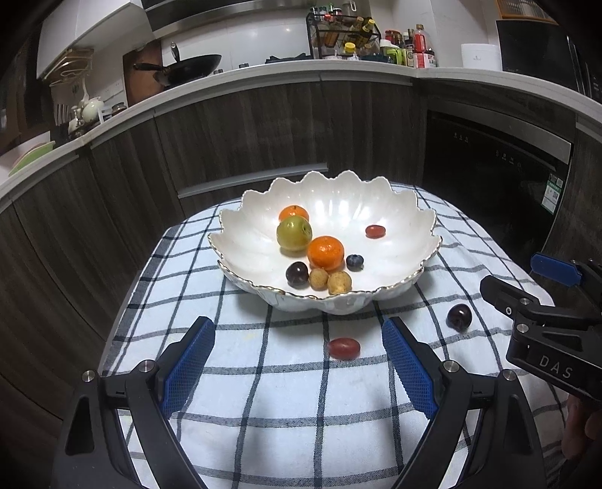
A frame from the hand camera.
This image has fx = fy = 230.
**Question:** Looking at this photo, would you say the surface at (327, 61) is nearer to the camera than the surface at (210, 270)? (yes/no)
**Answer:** No.

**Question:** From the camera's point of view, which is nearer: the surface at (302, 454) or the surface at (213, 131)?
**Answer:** The surface at (302, 454).

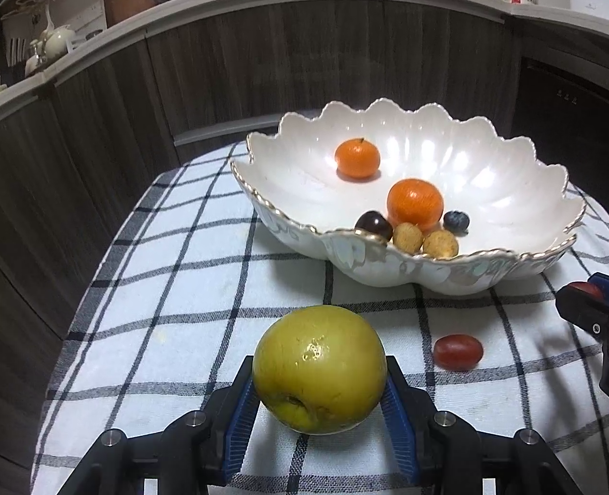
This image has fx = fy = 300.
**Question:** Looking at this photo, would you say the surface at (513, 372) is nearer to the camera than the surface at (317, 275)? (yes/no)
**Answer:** Yes.

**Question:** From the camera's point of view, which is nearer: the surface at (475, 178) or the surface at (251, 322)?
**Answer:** The surface at (251, 322).

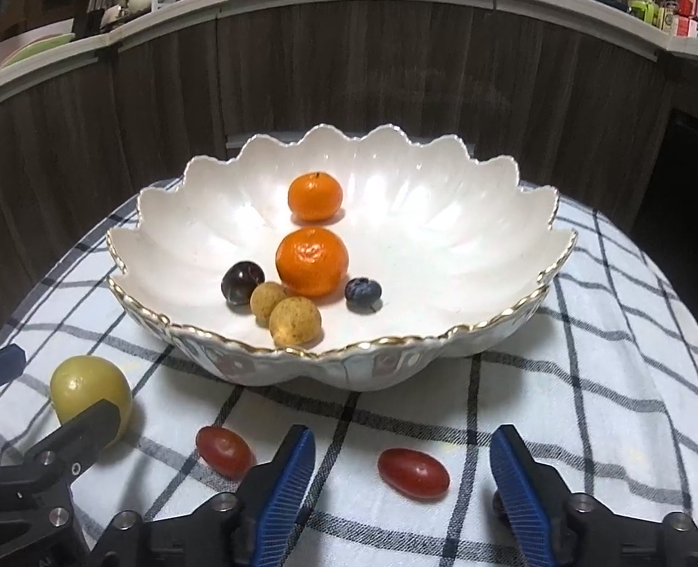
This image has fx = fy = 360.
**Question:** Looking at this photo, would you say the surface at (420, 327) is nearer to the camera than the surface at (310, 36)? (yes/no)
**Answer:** Yes.

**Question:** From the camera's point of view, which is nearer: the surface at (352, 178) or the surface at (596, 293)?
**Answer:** The surface at (596, 293).

